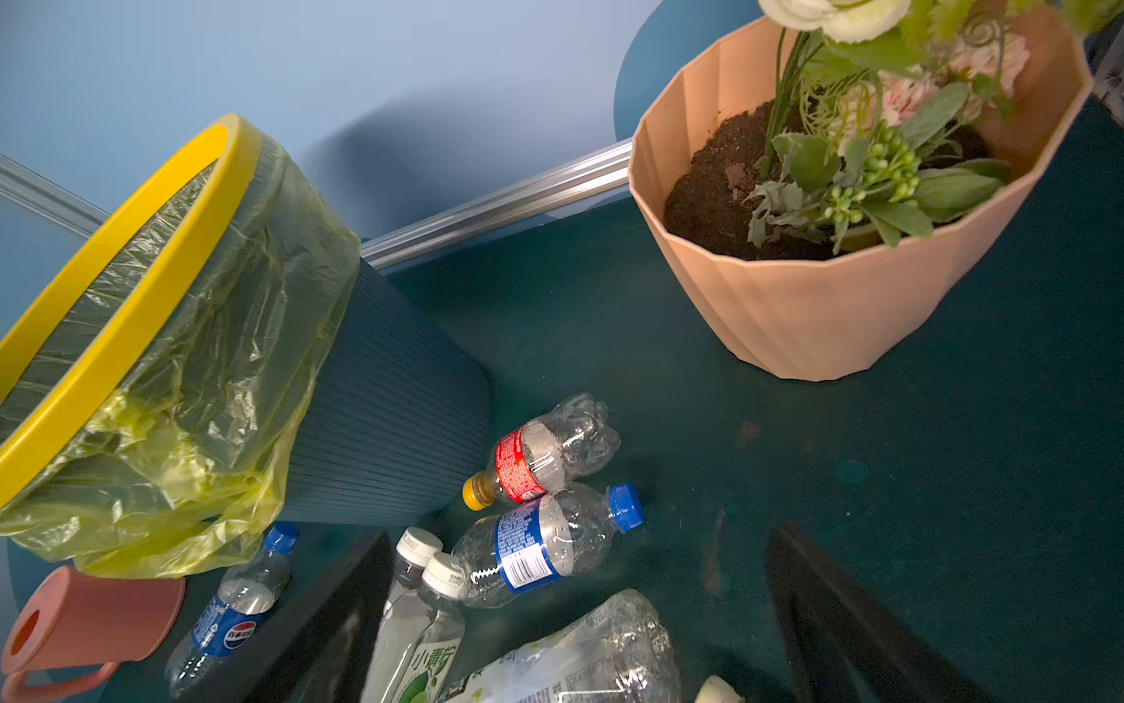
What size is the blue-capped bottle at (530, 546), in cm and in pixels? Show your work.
Physical size ≈ 14.7 cm
Edges: (465, 572), (640, 505)
Size in the image = √((640 − 465)² + (572 − 505)²) = 187 px
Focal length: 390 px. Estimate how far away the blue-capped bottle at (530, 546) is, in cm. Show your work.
Distance from the camera = focal length × physical size / size in the image = 390 × 14.7 / 187 = 30.7 cm
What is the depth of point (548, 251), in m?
0.527
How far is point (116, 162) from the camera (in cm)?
51.1
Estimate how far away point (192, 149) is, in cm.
32.0
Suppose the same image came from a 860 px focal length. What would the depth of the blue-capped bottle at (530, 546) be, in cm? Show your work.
Distance from the camera = focal length × physical size / size in the image = 860 × 14.7 / 187 = 67.6 cm
